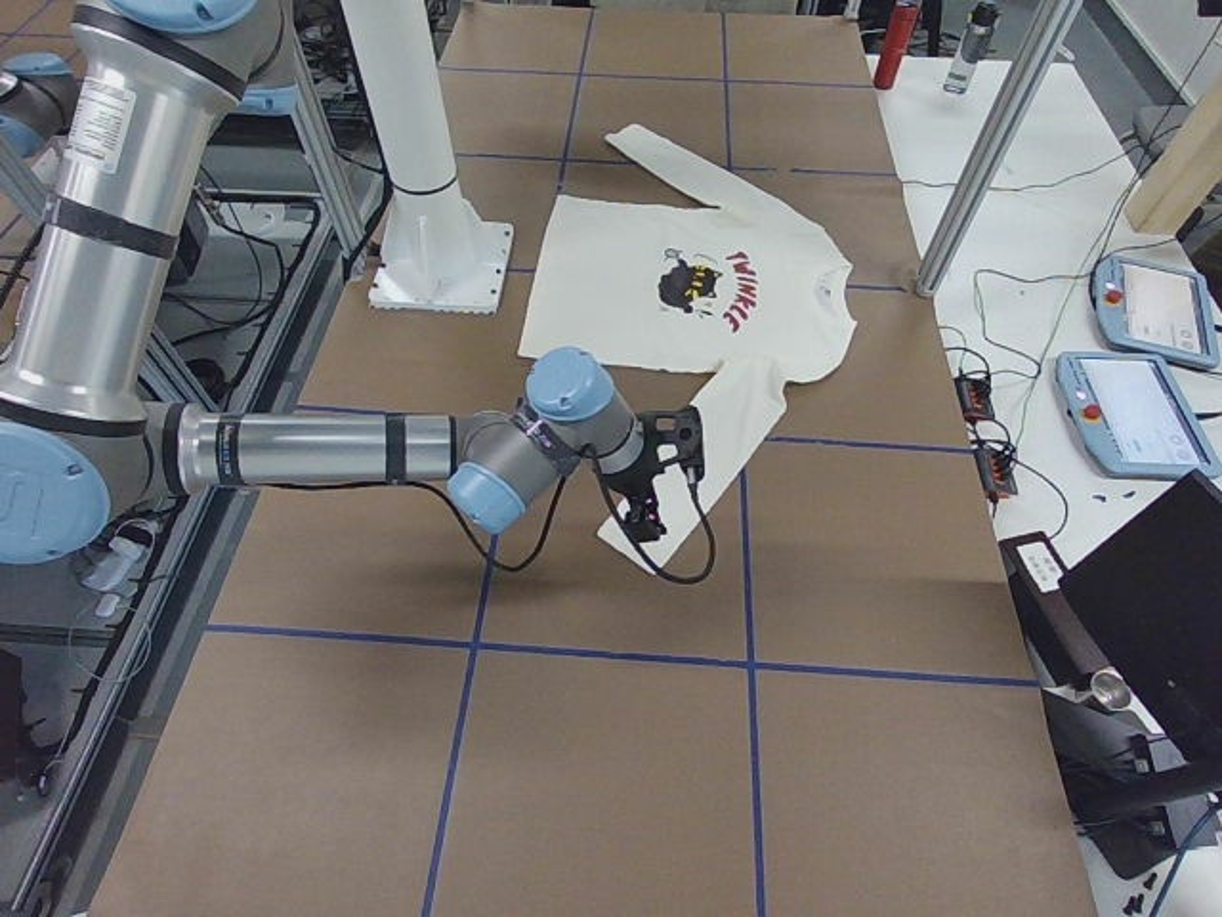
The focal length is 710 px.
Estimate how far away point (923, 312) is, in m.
1.414
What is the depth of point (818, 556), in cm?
110.6
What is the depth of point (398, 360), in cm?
134.2
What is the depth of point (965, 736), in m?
0.953
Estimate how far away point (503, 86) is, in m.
1.903
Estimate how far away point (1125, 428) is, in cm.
135.3
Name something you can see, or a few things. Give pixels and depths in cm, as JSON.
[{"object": "aluminium frame post", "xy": [1047, 37], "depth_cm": 101.8}, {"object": "red bottle", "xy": [898, 37], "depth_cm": 197.6}, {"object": "clear water bottle", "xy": [972, 46], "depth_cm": 199.6}, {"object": "black monitor stand", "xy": [1123, 656], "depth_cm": 94.5}, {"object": "wooden beam", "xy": [1179, 182], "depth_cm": 161.3}]
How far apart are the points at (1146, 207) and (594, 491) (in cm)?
156.4
